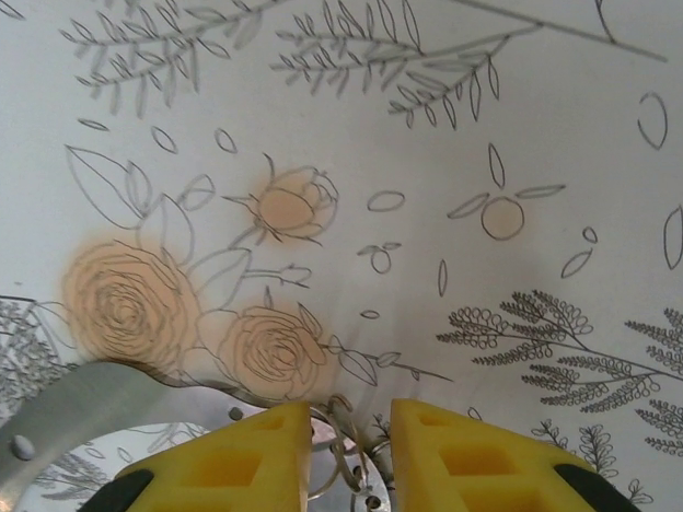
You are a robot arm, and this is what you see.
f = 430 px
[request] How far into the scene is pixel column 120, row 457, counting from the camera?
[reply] ~5.0 in
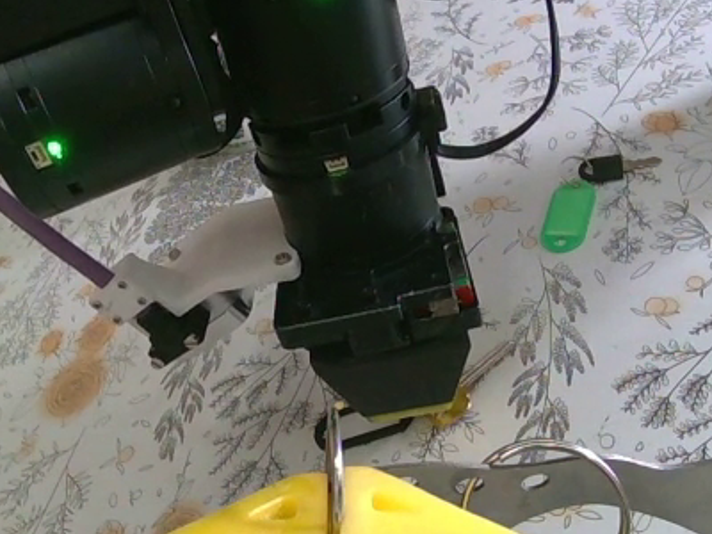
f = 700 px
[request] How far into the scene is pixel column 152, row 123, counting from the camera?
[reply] ~7.2 in
